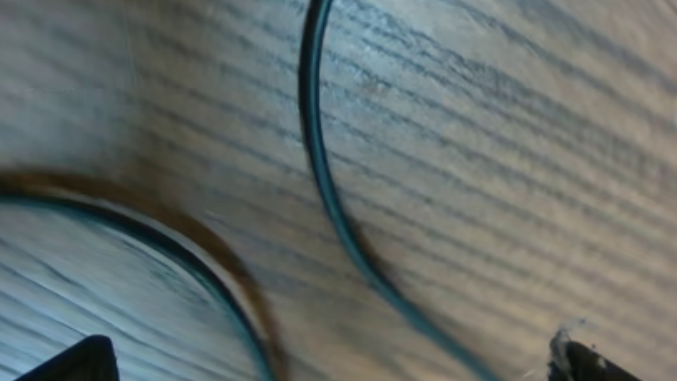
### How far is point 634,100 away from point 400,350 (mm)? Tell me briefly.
That's roughly 97 mm.

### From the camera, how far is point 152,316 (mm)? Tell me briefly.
Point 152,316 sits about 134 mm away.

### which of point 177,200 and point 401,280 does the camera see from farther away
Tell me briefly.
Farther: point 401,280

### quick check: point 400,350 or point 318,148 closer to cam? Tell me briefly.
Point 318,148.

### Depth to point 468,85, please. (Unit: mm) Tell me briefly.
138 mm.

